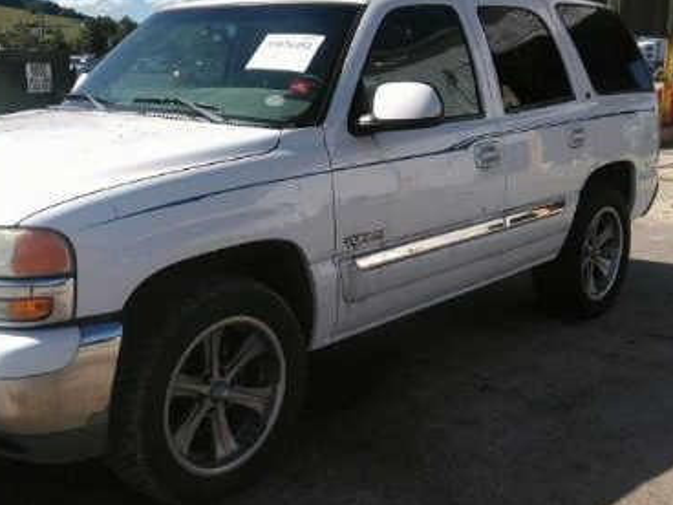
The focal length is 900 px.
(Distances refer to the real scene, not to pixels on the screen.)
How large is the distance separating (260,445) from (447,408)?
1145 millimetres

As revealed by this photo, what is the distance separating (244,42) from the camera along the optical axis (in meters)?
3.97

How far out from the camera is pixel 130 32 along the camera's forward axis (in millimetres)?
4729

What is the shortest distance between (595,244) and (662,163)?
1034 cm

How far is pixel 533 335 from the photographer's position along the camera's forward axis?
5299 mm

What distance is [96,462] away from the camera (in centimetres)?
365

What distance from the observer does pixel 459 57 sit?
170 inches

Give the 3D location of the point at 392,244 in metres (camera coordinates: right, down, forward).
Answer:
(0.24, -0.04, 3.82)

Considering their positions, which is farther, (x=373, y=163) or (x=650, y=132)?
(x=650, y=132)

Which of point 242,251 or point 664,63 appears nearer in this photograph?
point 242,251

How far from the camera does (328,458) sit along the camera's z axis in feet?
12.1

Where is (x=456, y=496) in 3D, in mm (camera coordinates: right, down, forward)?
(444, 909, 3373)

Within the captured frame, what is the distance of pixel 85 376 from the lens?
8.81 ft

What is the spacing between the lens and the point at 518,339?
17.2 ft

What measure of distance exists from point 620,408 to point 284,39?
7.49 feet

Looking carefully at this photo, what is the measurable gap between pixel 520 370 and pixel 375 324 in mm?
1150

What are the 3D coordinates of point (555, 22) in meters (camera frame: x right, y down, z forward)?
(1.22, -1.29, 5.10)

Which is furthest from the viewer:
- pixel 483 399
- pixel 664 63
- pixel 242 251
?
pixel 664 63

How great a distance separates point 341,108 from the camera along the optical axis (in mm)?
3583

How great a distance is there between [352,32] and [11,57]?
10255 mm

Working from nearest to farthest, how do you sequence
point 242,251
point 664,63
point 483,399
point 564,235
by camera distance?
point 242,251, point 483,399, point 564,235, point 664,63

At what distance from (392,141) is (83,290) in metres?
1.58

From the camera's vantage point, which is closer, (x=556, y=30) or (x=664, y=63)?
(x=556, y=30)
